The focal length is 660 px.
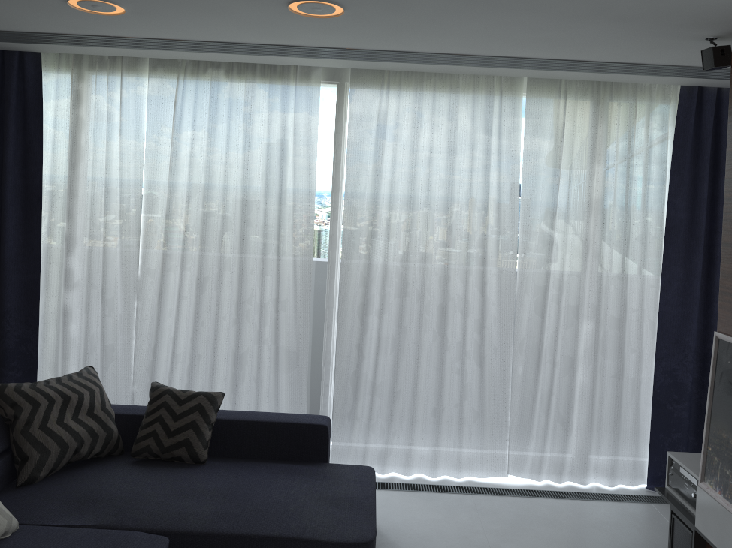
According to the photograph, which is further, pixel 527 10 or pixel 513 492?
pixel 513 492

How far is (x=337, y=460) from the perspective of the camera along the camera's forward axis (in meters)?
4.33

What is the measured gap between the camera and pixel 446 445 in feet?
14.2

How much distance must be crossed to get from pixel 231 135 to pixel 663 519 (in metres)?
3.43

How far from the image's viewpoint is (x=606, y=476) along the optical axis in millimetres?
4305

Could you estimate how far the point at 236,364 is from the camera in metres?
4.29

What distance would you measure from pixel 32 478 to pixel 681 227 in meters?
3.86

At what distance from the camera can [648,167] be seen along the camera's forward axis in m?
4.11

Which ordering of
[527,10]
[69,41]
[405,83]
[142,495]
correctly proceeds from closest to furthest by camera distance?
[527,10], [142,495], [69,41], [405,83]

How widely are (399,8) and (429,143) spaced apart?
1.41 m

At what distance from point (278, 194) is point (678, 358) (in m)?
2.72

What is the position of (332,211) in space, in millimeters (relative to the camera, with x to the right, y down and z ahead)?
(-218, -409, 4307)

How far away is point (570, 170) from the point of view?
4126mm

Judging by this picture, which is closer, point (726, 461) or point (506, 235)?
point (726, 461)

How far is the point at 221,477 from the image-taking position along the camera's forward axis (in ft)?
11.0

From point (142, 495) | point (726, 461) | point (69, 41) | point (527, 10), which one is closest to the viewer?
point (527, 10)

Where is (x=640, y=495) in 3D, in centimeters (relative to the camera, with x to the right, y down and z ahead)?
(169, 136, 421)

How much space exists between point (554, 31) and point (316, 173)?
177cm

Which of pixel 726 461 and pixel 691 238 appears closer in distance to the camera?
pixel 726 461

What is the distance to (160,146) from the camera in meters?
4.20

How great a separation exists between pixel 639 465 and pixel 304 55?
3.30 meters

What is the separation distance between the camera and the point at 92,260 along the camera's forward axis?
4.26 metres

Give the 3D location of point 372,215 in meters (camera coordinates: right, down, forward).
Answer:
(0.04, -0.37, 4.12)
